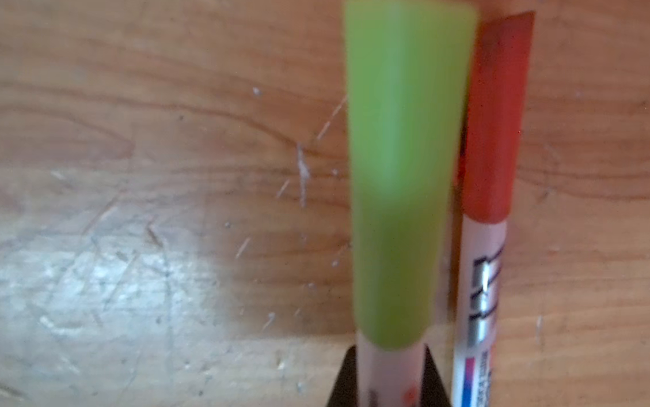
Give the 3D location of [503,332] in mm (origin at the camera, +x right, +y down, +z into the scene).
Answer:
(51, 34, 109)

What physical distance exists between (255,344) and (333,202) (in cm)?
4.0

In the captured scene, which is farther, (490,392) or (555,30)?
(490,392)

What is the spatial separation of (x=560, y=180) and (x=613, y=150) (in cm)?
1.6

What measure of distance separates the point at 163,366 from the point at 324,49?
80mm

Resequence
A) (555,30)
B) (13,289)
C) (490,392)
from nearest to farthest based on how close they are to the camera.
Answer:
(555,30), (13,289), (490,392)

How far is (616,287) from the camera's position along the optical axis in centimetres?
10.6

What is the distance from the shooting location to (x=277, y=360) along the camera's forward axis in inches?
4.25

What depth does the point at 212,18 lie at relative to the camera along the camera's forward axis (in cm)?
7.3

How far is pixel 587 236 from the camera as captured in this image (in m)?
0.10

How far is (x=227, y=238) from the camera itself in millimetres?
93

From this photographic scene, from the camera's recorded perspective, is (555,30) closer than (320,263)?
Yes

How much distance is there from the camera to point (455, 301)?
10.1 centimetres

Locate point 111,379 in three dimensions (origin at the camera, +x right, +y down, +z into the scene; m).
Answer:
(-0.048, 0.037, 0.107)

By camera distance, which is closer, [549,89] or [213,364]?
[549,89]

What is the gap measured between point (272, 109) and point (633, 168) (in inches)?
3.63

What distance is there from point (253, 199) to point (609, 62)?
87mm

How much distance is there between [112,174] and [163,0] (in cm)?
3.4

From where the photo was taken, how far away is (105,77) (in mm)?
77

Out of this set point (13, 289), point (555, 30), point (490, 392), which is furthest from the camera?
point (490, 392)

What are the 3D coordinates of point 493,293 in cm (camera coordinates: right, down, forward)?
(4.1, 2.0, 9.2)

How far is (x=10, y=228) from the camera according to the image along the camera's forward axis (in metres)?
0.09

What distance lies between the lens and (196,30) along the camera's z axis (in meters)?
0.07
